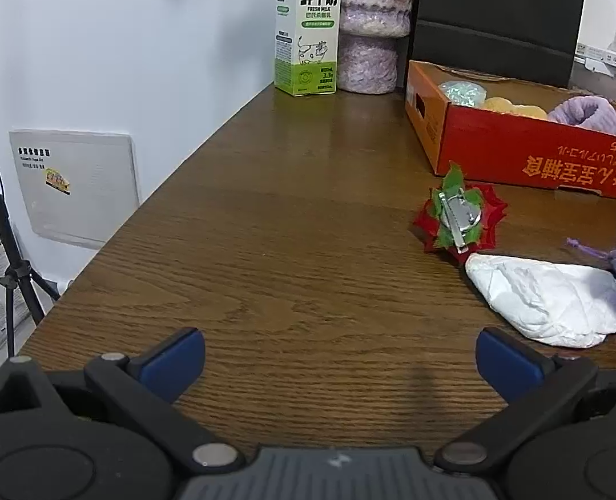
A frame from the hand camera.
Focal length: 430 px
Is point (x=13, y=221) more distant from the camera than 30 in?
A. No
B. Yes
B
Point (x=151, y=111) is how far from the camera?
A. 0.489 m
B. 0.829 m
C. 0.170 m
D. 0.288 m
B
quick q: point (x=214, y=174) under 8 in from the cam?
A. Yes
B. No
B
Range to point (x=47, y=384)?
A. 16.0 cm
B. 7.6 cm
B
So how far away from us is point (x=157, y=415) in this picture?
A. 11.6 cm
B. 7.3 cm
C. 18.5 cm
B
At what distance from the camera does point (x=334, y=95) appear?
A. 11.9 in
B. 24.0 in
B
